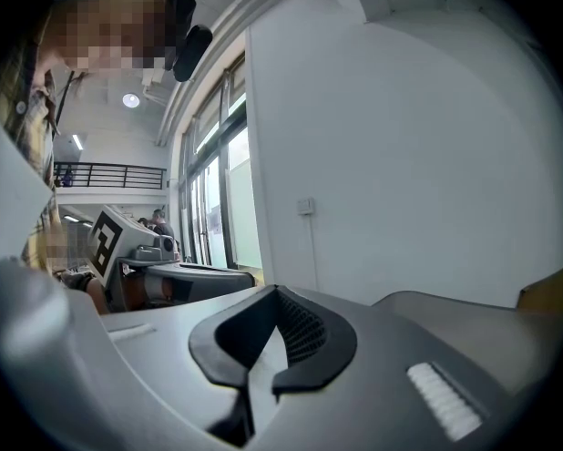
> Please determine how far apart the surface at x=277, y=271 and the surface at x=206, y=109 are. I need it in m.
Roughly 4.074 meters
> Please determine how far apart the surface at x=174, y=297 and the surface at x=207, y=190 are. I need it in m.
Roughly 2.514 meters
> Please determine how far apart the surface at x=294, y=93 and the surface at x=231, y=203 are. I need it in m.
Roughly 1.412 meters
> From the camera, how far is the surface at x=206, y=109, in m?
Roughly 2.546 meters
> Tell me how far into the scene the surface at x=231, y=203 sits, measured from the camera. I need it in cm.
Roughly 173.0 centimeters
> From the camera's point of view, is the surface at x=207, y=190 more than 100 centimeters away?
Yes
